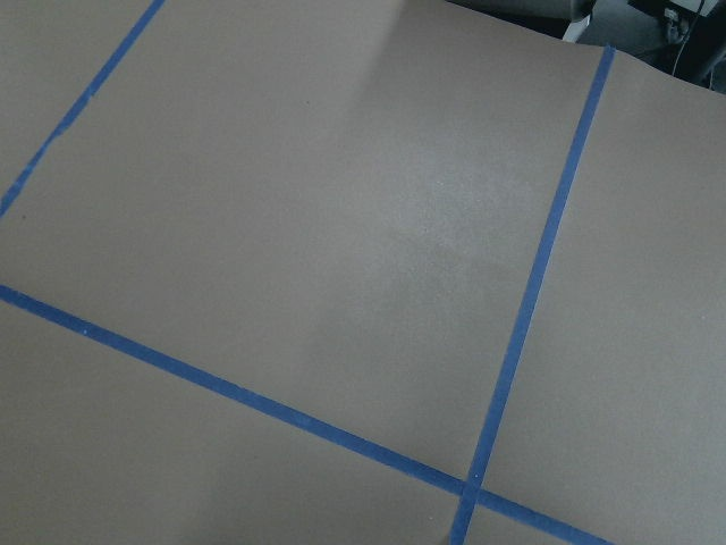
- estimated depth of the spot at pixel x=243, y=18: 482 millimetres.
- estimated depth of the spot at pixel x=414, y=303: 390 millimetres.
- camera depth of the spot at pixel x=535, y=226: 417 millimetres.
